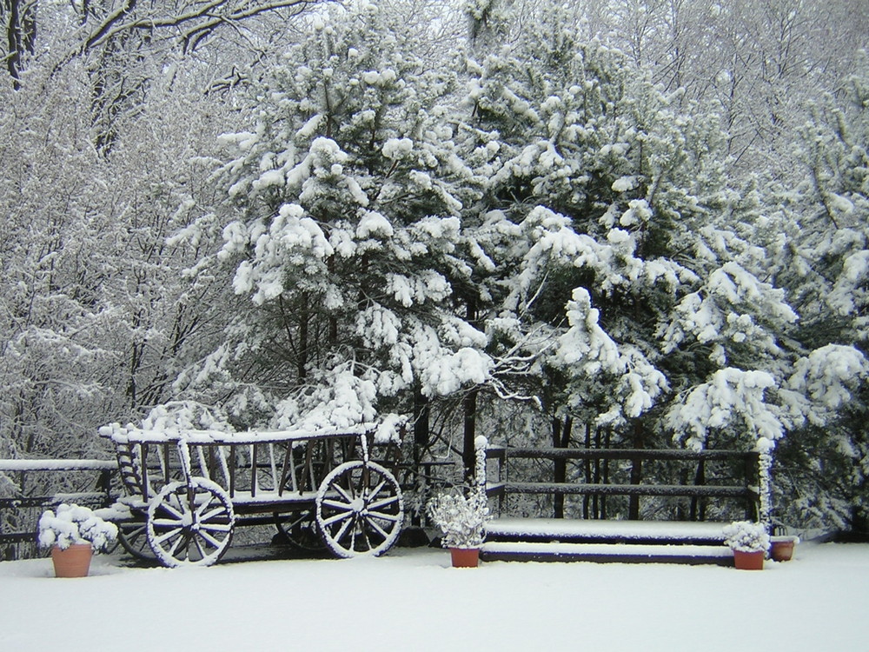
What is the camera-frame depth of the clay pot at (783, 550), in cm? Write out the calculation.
Edge pixels: (770, 542), (798, 542)
Actual size across the view ~ 31.6 cm
Size in the image = 798 - 770 = 28 px
Focal length ~ 840 px
Depth = focal length * actual size / size in the image = 840 * 31.6 / 28 = 948.0 cm
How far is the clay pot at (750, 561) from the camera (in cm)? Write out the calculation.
Edge pixels: (733, 559), (764, 560)
Actual size across the view ~ 32.9 cm
Size in the image = sqrt((764 - 733)**2 + (560 - 559)**2) = 31 px
Depth = focal length * actual size / size in the image = 840 * 32.9 / 31 = 891.5 cm
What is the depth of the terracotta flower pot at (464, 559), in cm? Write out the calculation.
Edge pixels: (450, 557), (479, 558)
Actual size across the view ~ 31.4 cm
Size in the image = sqrt((479 - 450)**2 + (558 - 557)**2) = 29 px
Depth = focal length * actual size / size in the image = 840 * 31.4 / 29 = 909.5 cm
